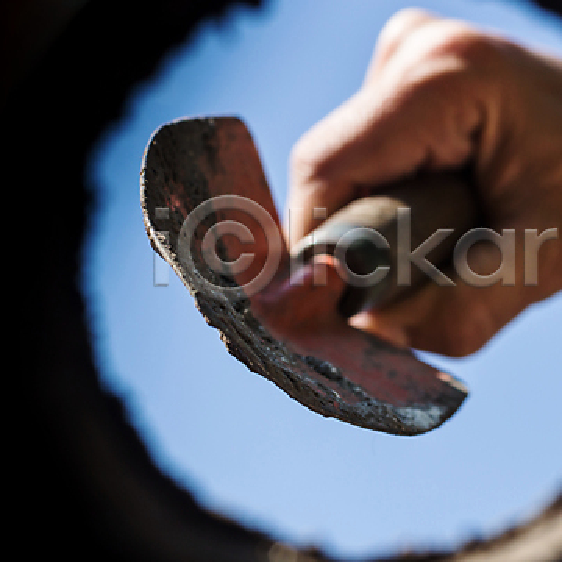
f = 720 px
the wooden handle @ (394,238) z-depth: 18.2 centimetres
the wooden handle @ (394,238) aperture needed: 2.6 centimetres
